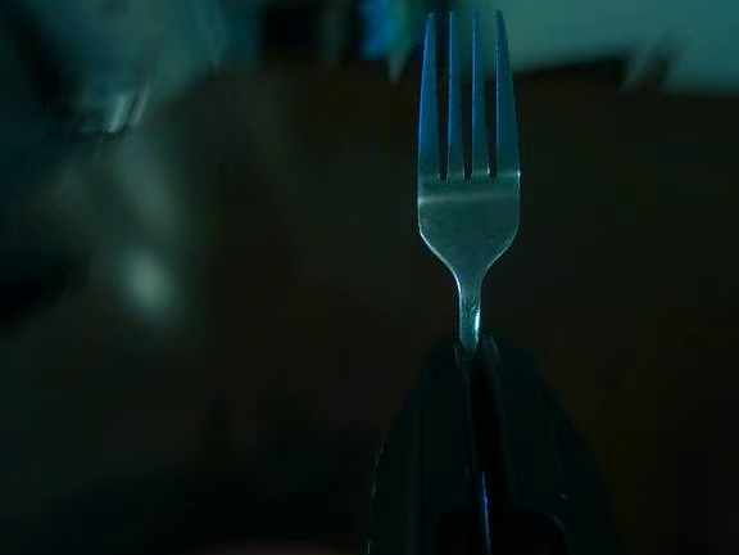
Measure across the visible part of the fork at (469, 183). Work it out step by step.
Actual size ≈ 2.3 cm
Edge pixels: (418, 183), (518, 183)
Apparent size = 518 - 418 = 100 px
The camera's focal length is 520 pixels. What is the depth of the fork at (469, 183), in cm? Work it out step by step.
Distance = focal length * actual size / apparent size = 520 * 2.3 / 100 = 12.0 cm
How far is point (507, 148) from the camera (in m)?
0.122
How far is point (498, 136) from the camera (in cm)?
12.4
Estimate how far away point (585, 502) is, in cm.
6.7
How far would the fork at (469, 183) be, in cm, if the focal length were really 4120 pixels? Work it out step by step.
Distance = focal length * actual size / apparent size = 4120 * 2.3 / 100 = 94.8 cm
